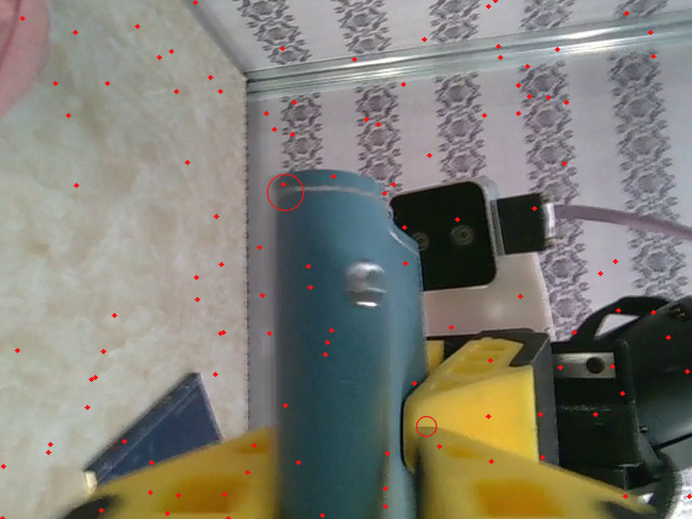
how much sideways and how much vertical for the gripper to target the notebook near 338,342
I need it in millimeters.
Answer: left 3 mm, then up 31 mm
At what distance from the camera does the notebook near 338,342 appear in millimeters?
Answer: 72 mm
